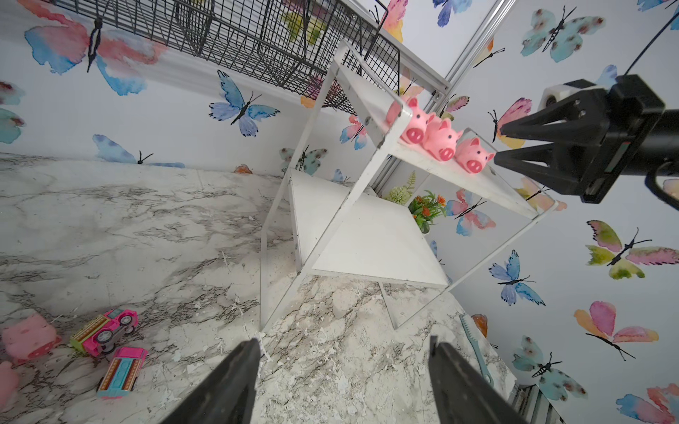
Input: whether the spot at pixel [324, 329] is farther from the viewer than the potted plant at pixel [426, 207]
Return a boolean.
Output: False
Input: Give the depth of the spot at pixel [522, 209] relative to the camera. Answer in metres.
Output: About 0.314 m.
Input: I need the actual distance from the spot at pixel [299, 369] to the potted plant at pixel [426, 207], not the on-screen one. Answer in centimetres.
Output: About 45.2 cm.
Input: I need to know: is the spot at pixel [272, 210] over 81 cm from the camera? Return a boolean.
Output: False
